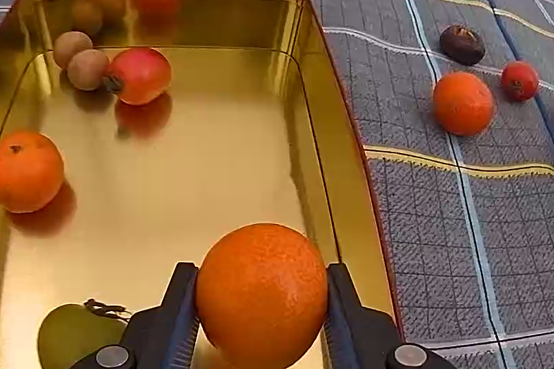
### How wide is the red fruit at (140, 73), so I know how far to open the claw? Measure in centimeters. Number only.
3.3

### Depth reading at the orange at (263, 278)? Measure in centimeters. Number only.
9.7

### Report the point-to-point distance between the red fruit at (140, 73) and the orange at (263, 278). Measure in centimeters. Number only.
15.0

